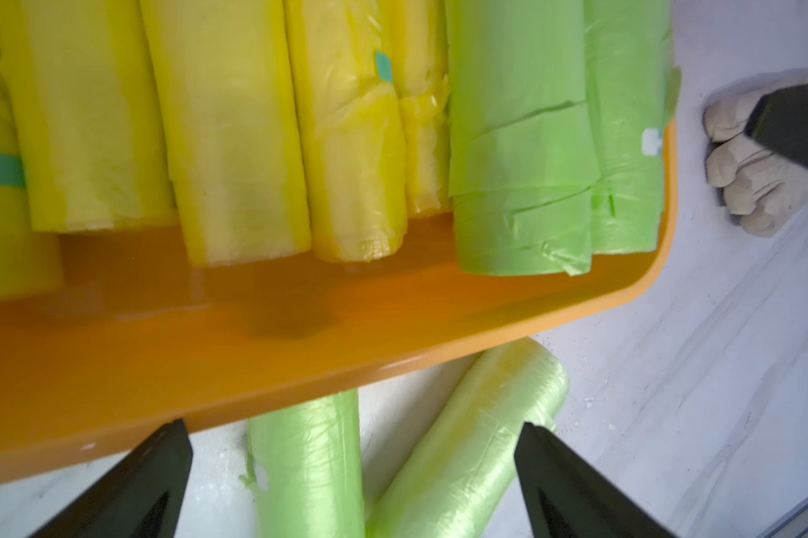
Prompt: With the least rotation, the arm should get the pale glove off the edge of the image. Should the camera yaw left or right?
Response: left

Prompt: If I tell someone to run a cable straight from the camera to one object, which needs more cable, the yellow plastic bag roll at (75, 67) or the green roll at (433, 511)?
Response: the green roll

Prompt: To tow the yellow plastic bag roll at (75, 67) closer to the centre of the photo, which side of it should the rope be tied to, left or right?
Response: right

Prompt: Suppose a fan blew on the pale glove from the side that faces the centre of the picture. Which way would it get pushed, right or left?
Response: right

Prompt: If this photo were flipped upside down, would the green roll at (433, 511) appear below the pale glove?
Response: no

Prompt: Rotate this picture by 180°. Which side is the yellow plastic bag roll at (75, 67) on relative to the green roll at (433, 511), right or left?
Response: right

